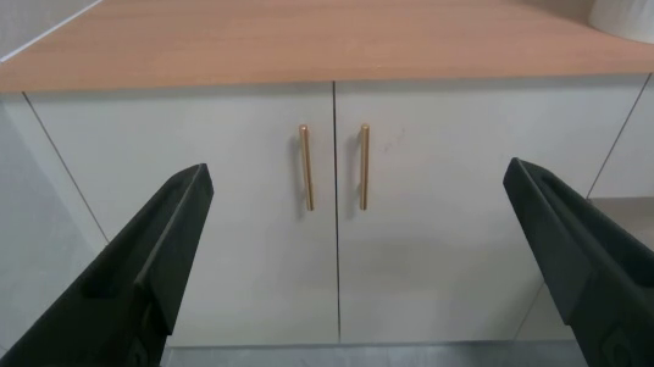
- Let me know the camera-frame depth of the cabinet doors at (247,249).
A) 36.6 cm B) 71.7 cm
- B
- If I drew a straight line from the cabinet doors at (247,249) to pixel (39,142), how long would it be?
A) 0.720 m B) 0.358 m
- B
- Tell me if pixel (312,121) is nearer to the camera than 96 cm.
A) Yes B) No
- A
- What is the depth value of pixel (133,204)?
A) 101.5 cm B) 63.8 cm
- B
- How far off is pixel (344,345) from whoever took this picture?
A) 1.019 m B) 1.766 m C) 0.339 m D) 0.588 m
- A
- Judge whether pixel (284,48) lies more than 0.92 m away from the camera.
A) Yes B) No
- B
